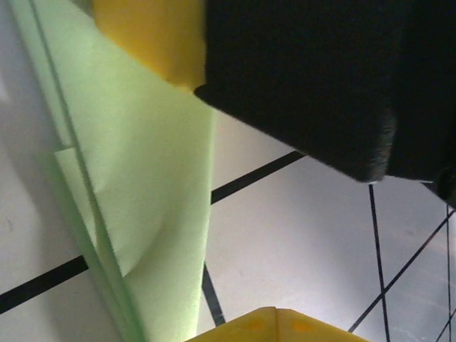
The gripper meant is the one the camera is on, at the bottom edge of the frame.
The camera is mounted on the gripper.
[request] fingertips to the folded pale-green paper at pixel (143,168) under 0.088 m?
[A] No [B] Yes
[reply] B
